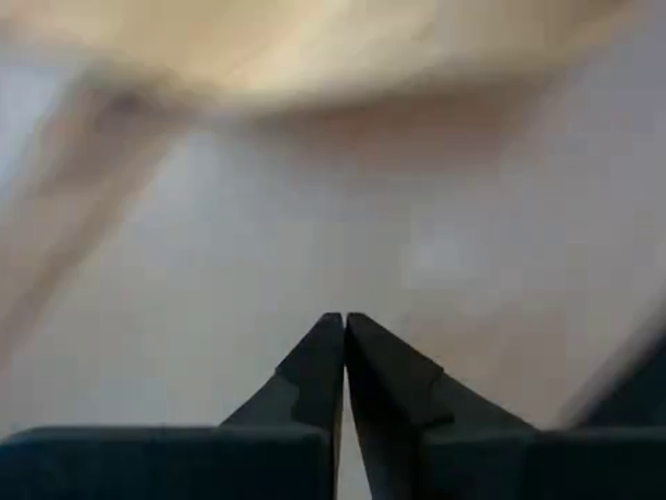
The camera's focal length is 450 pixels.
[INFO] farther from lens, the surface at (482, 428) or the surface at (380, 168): the surface at (380, 168)
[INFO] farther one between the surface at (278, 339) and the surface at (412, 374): the surface at (278, 339)
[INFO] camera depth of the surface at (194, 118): 0.162 m
